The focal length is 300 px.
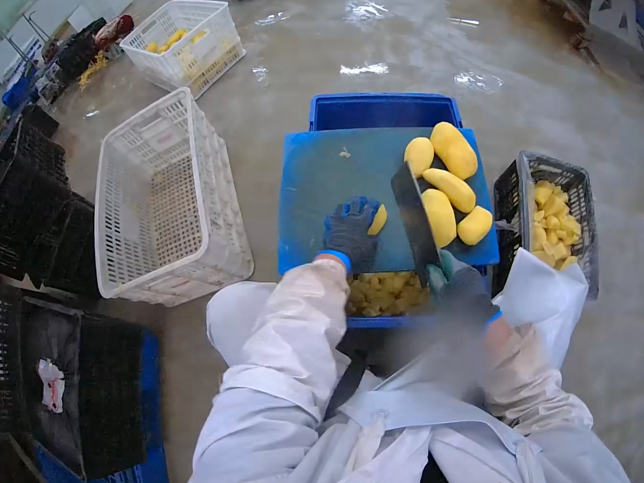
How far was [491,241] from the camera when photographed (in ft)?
1.712

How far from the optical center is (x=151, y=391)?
30.15 inches

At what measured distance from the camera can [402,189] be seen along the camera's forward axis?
1.599 feet

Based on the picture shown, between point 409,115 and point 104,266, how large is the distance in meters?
0.909

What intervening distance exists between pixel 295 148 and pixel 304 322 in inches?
17.37

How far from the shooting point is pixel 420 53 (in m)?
1.028

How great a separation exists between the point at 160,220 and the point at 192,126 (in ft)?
1.446

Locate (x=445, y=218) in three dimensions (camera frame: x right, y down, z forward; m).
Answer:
(0.233, -0.043, 0.524)

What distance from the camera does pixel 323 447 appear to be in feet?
0.705

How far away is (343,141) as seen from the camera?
0.642m

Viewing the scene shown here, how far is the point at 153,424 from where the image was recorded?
2.512 feet

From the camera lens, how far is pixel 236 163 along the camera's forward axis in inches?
41.32

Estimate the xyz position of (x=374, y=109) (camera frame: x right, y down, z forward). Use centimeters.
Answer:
(12.4, -32.6, 66.4)

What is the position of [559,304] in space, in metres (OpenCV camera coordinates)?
(0.369, 0.101, 0.341)

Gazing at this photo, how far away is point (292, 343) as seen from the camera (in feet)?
1.015

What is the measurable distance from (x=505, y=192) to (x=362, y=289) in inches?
21.44

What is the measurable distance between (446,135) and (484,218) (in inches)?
7.72

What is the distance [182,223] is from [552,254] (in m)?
1.227
